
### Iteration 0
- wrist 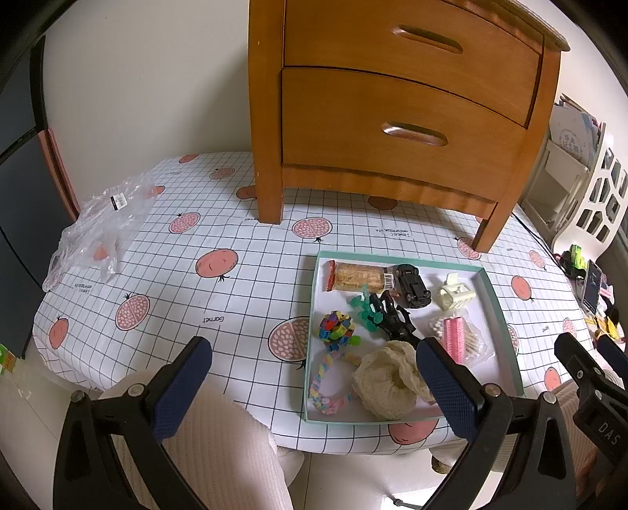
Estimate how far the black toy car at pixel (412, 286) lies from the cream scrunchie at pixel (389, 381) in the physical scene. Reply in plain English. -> They're about 15.6 cm apart.
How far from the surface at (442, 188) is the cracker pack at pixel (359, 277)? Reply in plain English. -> Best guess: 21.4 cm.
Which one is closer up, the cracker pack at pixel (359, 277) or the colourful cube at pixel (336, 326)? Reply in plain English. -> It's the colourful cube.
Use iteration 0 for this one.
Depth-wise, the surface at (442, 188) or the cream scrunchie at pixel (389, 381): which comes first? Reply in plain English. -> The cream scrunchie at pixel (389, 381), I think.
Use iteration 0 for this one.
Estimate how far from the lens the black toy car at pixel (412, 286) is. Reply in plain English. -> Maybe 33.2 cm.

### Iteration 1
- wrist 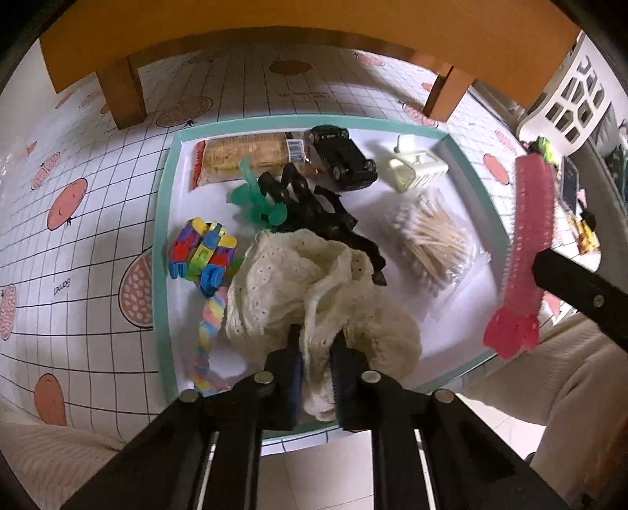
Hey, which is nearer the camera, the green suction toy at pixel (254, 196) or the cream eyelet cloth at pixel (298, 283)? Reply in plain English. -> The cream eyelet cloth is closest.
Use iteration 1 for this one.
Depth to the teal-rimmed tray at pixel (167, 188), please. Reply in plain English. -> Roughly 15.7 cm.
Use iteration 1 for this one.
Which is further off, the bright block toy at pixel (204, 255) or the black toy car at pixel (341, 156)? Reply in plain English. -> The black toy car, I'd say.

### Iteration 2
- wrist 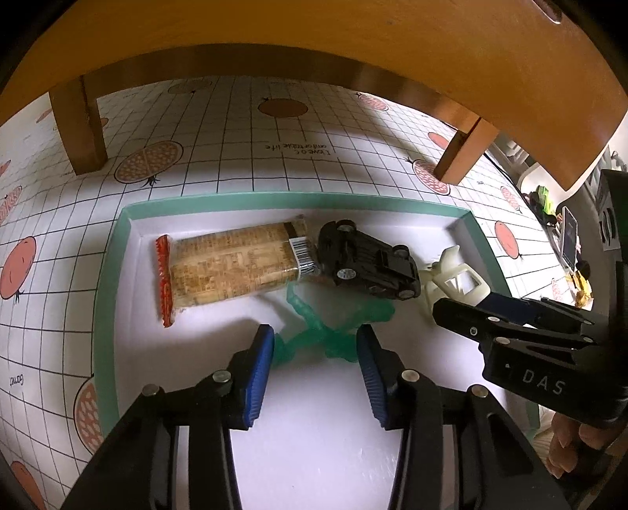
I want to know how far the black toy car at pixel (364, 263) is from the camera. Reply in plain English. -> It's about 13.8 cm away.
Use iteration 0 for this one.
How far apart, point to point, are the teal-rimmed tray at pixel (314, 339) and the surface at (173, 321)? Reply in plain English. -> Best guess: 21.4 cm.
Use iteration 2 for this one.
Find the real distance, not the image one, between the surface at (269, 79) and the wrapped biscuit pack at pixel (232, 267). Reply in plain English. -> Looks like 41.7 cm.
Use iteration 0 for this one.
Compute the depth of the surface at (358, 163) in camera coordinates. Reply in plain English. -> It's about 34.6 cm away.
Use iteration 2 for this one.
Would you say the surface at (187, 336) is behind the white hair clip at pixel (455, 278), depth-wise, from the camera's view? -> No.
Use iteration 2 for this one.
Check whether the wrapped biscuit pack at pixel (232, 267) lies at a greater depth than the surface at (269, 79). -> No.
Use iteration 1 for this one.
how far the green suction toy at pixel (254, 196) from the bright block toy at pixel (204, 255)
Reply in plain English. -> Around 5.9 cm, point to point.
